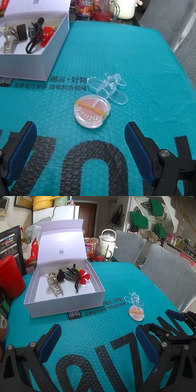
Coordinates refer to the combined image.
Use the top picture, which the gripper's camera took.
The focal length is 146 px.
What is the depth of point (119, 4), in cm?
46.3
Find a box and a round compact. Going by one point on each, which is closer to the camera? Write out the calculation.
Box: at (8, 64), depth ≈ 25.0 cm
Round compact: at (92, 113), depth ≈ 20.2 cm
Comparison: 20.2 < 25.0
Closer to the camera: round compact
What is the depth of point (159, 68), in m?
0.284
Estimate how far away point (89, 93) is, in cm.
24.4
